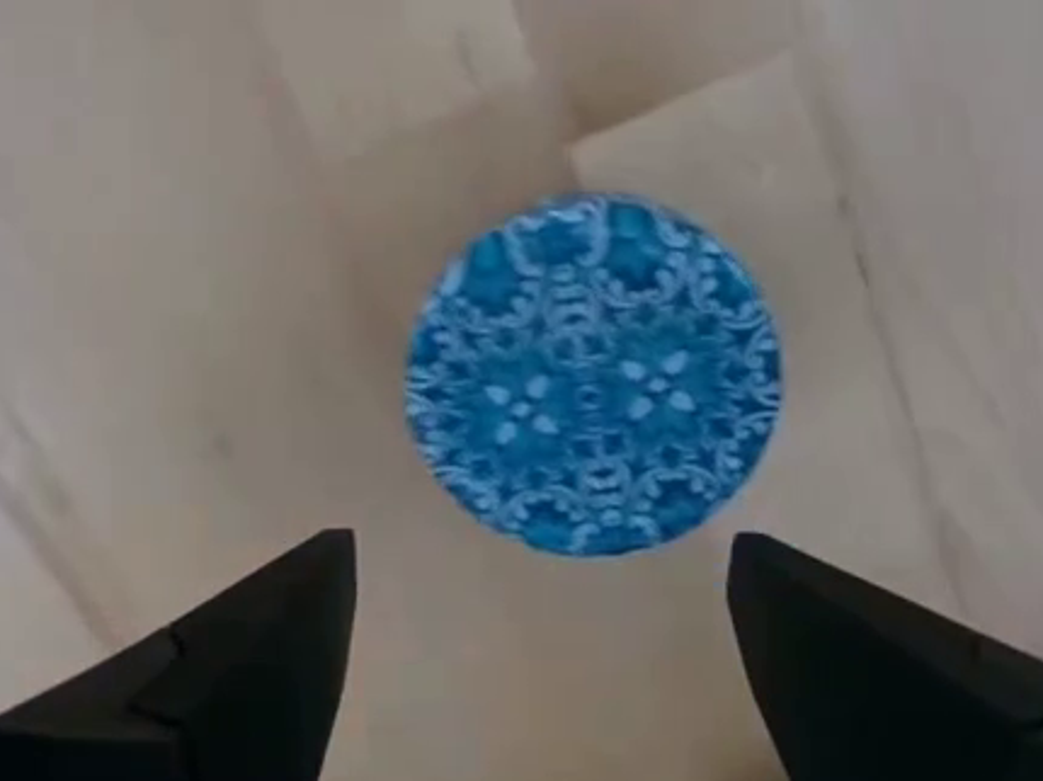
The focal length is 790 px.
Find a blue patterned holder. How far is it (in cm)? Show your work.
Location: (595, 365)
Edges: (433, 294), (758, 457)
Apparent span = sqrt((758 - 433)^2 + (457 - 294)^2) = 364 px
True span ≈ 6.1 cm
Distance = focal length * true span / apparent span = 790 * 6.1 / 364 = 13.2 cm
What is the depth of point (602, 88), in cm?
14.9
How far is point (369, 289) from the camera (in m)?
0.166
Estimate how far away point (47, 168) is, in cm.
16.3
